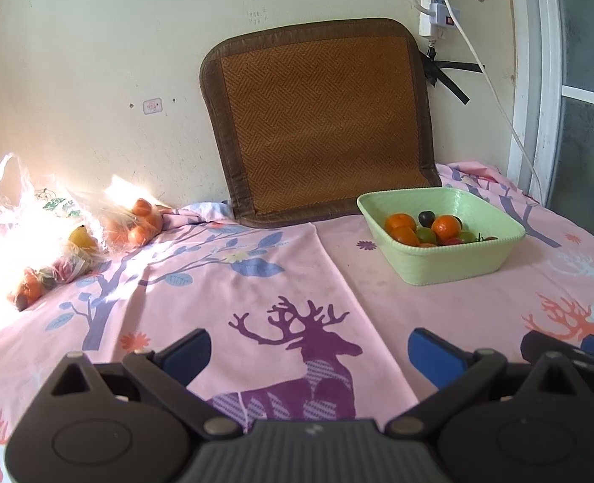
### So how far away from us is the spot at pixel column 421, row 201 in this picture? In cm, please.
I'd estimate 42.6 centimetres.

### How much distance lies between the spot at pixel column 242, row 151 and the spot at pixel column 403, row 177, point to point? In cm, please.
It comes to 29.9 centimetres.

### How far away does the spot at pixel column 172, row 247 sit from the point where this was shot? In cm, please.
Somewhere near 44.9 centimetres.

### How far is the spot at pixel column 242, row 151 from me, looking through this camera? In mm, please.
517 millimetres, roughly.

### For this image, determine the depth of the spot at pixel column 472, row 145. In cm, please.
59.2 centimetres from the camera.

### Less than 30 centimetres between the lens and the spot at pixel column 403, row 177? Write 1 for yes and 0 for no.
0

